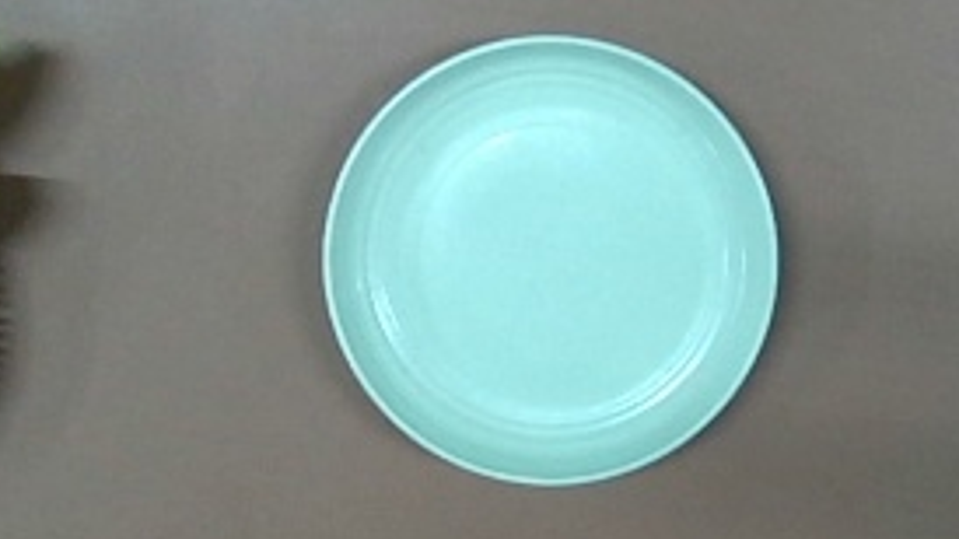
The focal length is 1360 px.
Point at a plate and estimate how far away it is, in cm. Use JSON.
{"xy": [547, 260], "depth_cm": 61.2}
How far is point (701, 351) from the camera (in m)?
0.611
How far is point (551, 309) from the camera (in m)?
0.615
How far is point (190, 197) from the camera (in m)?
0.617
